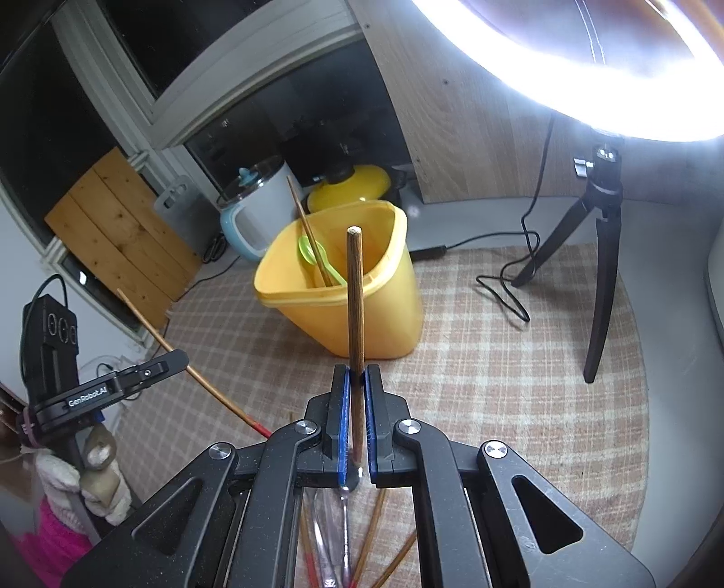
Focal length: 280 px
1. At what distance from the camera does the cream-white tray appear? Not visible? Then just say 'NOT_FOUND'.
NOT_FOUND
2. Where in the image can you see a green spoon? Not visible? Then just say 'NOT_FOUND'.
<309, 256>
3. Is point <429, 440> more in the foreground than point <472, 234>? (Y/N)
Y
